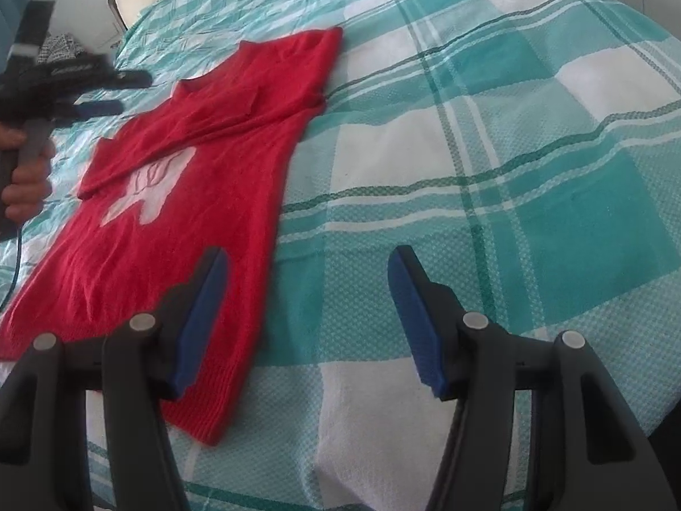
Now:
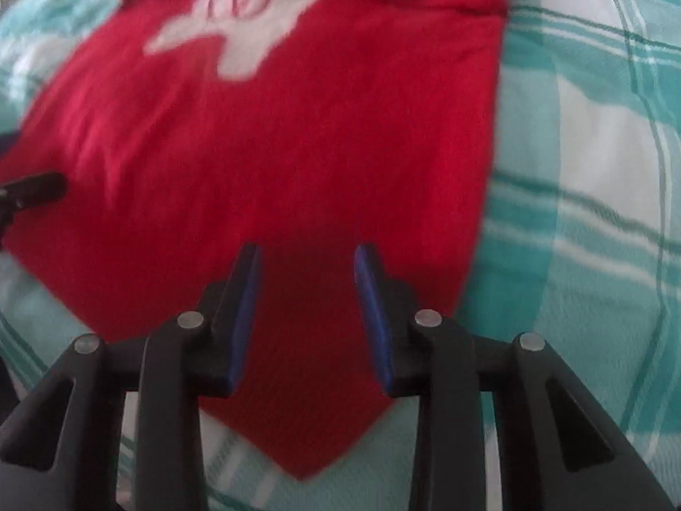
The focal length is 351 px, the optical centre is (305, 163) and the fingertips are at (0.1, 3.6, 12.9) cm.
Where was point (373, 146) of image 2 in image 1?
[218, 225]
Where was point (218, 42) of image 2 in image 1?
[140, 204]
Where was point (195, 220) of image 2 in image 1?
[132, 302]
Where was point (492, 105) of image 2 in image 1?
[284, 168]
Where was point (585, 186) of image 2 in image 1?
[353, 182]
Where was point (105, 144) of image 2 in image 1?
[82, 283]
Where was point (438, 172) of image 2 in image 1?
[251, 222]
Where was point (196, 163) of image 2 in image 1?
[130, 274]
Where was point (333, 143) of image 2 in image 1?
[197, 232]
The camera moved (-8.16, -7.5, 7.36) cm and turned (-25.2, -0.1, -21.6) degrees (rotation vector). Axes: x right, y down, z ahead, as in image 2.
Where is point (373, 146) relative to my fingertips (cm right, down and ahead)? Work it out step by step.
In image 1: (218, 225)
Lens distortion: small
With the camera's turn undone = (218, 225) rotated by (25.2, 0.1, 21.6) degrees = (228, 33)
Disparity in x = 228 - 373 = -145 px
Pixels from centre = 228 - 305 = -77 px
Depth = (focal length * move right - pixels from centre * move ahead) / disparity = (351 * (-8.16) - (-77) * 7.36) / (-145) = (-2864.16 - (-566.72)) / (-145) = -2297.44 / (-145) = 15.8 cm
Right of the camera = (x - centre x) * depth / focal length = (373 - 305) * 15.8 / 351 = 3.1 cm
Down from the camera = (y - centre y) * depth / focal length = (146 - 163) * 15.8 / 351 = -0.8 cm
Offset = (right, down, depth) - fingertips = (3.1, -0.8, 15.8) - (0.1, 3.6, 12.9) = (3.0, -4.4, 2.9) cm
Between the fingers? no
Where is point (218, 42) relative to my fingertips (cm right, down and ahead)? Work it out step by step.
In image 1: (140, 204)
Lens distortion: too large to triangulate
Depth by eye ≈ 21.3 cm
Right of the camera ≈ -5.6 cm
Down from the camera ≈ -7.9 cm
Offset = (right, down, depth) - fingertips = (-5.6, -7.9, 21.3) - (0.1, 3.6, 12.9) = (-5.7, -11.5, 8.4) cm
Between the fingers? no
